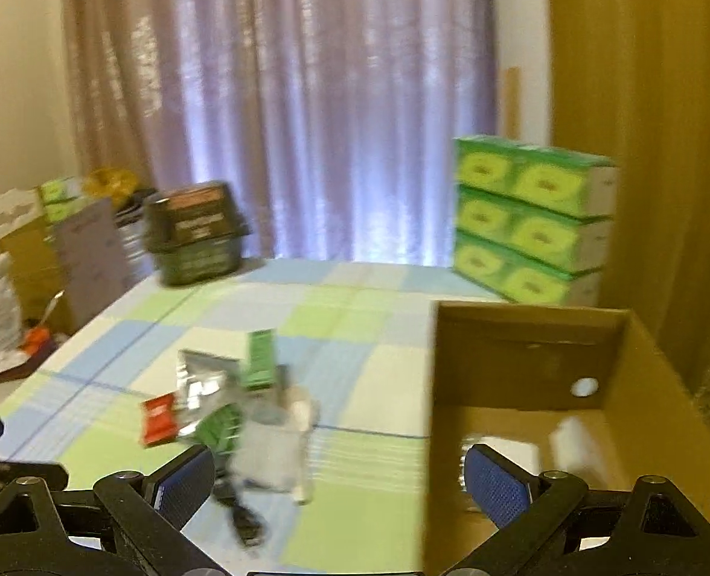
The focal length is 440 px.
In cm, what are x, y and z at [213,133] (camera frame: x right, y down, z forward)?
(-53.0, -60.4, 161.1)

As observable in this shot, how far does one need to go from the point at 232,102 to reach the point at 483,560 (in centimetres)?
172.7

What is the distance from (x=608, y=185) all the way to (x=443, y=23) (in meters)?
1.093

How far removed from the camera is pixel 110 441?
0.436 meters

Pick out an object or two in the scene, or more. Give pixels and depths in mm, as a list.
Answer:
- box [530, 425]: 444 mm

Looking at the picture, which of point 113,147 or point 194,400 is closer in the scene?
point 194,400

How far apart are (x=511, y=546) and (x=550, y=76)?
2.575 feet

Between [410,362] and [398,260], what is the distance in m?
1.209

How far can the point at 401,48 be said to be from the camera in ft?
4.654

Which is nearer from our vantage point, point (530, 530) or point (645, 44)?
point (530, 530)

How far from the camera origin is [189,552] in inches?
2.25

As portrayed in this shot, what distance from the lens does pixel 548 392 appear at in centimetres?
45.1

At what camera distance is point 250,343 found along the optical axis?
1.702 feet

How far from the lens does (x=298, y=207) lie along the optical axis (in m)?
1.722

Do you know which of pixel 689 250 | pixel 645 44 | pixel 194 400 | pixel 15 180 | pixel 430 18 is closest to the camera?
pixel 194 400

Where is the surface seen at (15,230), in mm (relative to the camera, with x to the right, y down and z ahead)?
(-1225, -253, 1306)

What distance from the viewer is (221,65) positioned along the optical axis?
1495 millimetres

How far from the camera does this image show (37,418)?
46.5 cm
